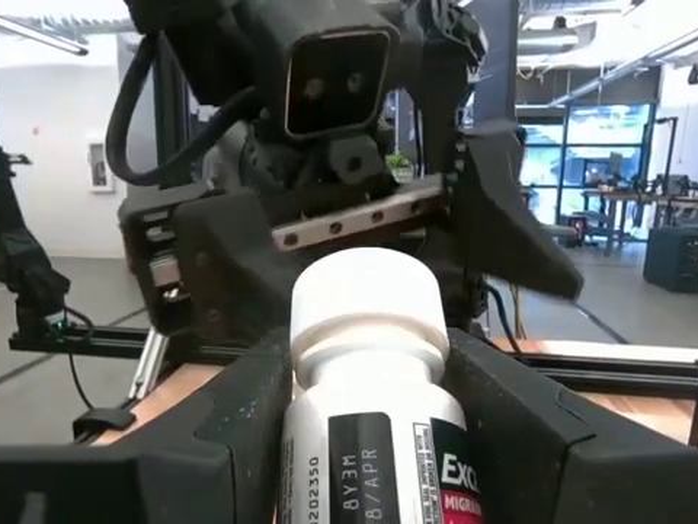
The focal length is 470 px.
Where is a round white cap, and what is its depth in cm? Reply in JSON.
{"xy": [370, 283], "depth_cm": 8.8}
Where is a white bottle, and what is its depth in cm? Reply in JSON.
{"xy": [377, 467], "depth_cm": 7.4}
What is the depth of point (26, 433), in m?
1.94
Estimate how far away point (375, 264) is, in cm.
9.2
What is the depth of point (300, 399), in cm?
8.4
